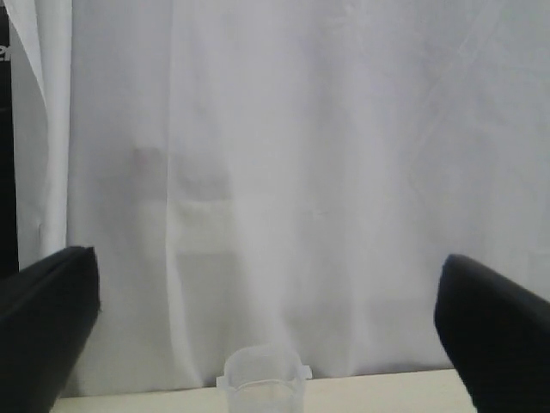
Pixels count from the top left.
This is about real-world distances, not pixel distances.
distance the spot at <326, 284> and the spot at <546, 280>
13.3 inches
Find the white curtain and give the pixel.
<302, 172>
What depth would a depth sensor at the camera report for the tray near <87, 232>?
Not found
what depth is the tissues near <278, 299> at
Not found
